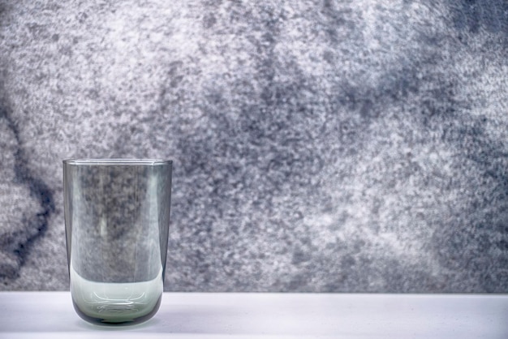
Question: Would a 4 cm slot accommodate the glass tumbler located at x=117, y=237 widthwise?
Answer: No

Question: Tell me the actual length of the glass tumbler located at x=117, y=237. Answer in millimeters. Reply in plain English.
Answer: A ruler laid along the glass tumbler located at x=117, y=237 would read about 117 mm.

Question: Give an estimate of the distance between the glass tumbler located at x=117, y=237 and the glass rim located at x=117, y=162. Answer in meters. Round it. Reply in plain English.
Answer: The distance of the glass tumbler located at x=117, y=237 from the glass rim located at x=117, y=162 is about 0.07 m.

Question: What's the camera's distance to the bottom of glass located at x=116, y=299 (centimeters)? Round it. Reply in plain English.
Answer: The bottom of glass located at x=116, y=299 appears at a camera distance of 58 cm.

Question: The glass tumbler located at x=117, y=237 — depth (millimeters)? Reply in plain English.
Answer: In camera coordinates, the glass tumbler located at x=117, y=237 has a depth of 577 mm.

